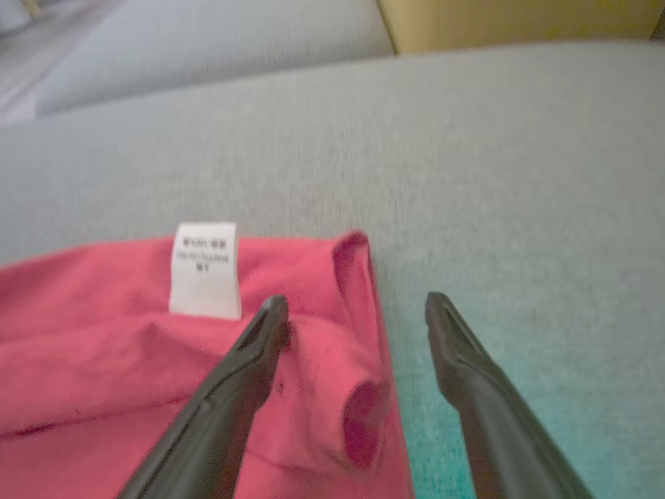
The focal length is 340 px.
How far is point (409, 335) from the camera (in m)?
0.138
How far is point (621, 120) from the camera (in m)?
0.214
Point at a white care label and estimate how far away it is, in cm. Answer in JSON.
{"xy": [204, 295], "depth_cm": 11.7}
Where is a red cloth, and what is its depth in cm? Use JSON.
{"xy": [59, 366], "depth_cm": 11.7}
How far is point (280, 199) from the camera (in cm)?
18.8
